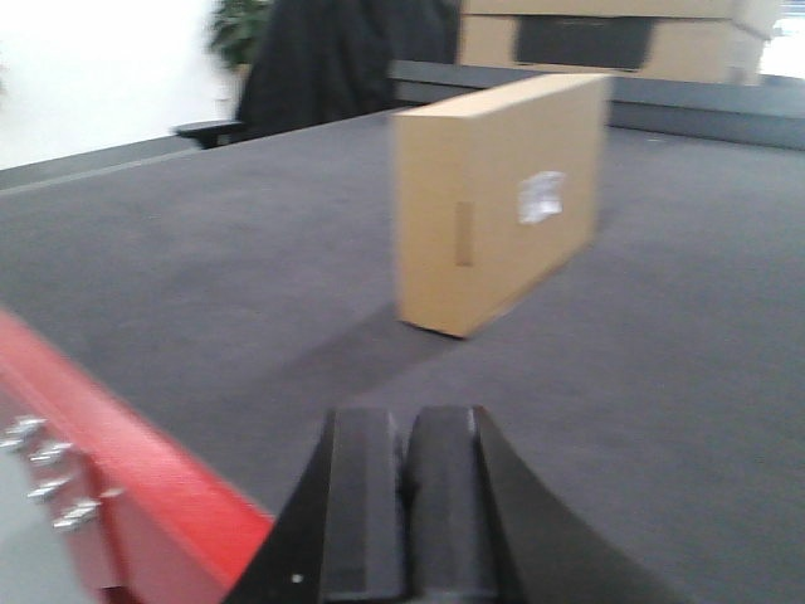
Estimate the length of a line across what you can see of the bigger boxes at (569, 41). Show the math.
Actual size ≈ 51.7 cm
Edge pixels: (462, 41), (764, 41)
Size in the image = 764 - 462 = 302 px
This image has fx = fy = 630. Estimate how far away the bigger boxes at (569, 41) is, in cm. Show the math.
Depth = focal length · actual size / size in the image = 630 · 51.7 / 302 = 107.9 cm
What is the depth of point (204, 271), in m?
0.544
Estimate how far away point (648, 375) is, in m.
0.385
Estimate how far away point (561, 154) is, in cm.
46.9
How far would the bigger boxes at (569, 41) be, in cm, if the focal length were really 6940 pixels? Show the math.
Depth = focal length · actual size / size in the image = 6940 · 51.7 / 302 = 1188.1 cm
